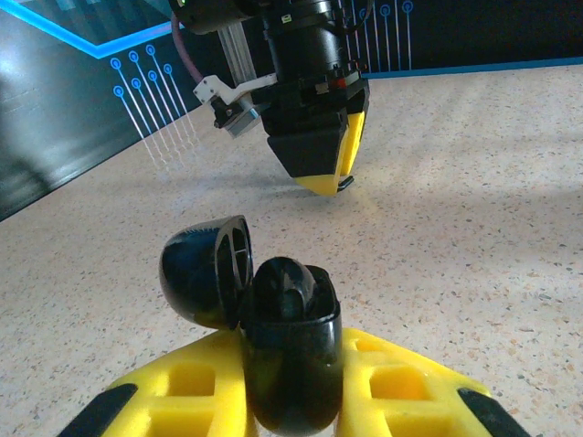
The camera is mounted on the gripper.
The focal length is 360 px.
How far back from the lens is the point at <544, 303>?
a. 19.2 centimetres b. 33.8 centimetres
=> a
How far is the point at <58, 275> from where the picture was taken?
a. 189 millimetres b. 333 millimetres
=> b
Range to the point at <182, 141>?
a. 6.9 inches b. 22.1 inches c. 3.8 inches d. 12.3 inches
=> b
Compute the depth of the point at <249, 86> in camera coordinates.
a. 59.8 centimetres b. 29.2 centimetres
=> b
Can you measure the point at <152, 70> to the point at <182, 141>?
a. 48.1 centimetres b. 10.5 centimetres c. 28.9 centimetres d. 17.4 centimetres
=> d
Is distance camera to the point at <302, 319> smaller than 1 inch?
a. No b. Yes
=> a
